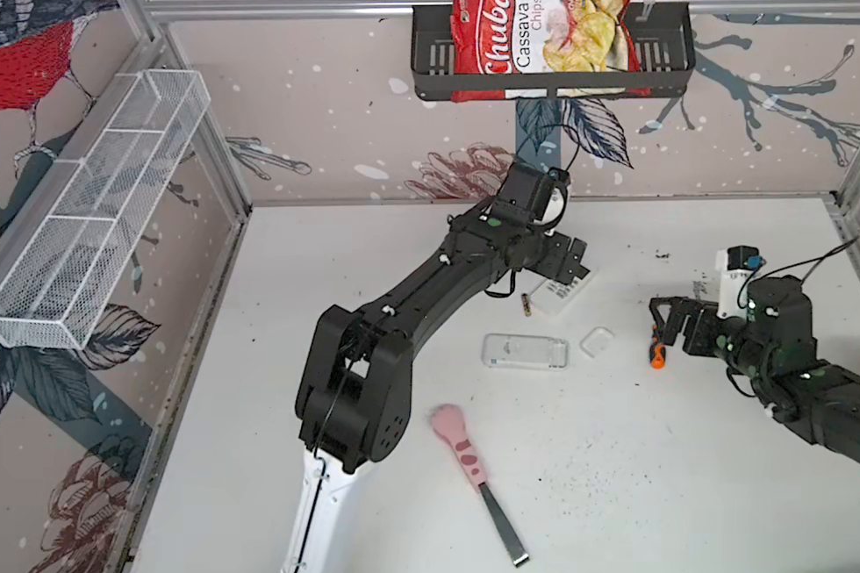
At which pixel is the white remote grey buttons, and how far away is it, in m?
(500, 350), 1.006 m
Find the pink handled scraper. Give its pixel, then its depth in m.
(448, 419), 0.930 m
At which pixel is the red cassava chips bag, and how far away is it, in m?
(514, 32), 0.887 m
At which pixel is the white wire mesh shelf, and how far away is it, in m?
(93, 203), 0.803 m
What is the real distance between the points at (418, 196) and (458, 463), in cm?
56.8
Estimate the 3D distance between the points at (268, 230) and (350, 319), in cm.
73.9
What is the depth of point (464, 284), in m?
0.673
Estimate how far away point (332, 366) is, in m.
0.577
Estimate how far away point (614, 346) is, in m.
1.031
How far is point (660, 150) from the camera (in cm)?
120.5
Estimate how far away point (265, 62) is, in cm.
105.9
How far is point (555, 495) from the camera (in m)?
0.870
